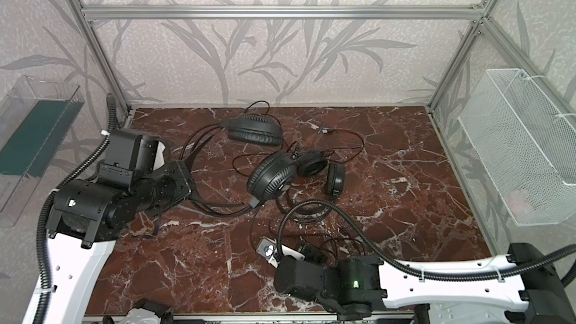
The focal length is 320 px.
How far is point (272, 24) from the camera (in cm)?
102.4
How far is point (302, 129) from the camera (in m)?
1.17
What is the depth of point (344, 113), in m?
1.22
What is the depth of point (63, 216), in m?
0.39
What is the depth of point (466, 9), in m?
0.96
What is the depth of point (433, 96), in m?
1.24
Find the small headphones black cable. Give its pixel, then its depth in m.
(324, 131), 1.151 m
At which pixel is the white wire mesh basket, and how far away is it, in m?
(534, 180), 0.790 m
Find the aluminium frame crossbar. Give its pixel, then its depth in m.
(88, 12), 0.957 m
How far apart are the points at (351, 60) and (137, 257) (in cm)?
91.4
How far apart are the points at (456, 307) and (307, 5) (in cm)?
83.4
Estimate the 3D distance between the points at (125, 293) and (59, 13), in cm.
77.1
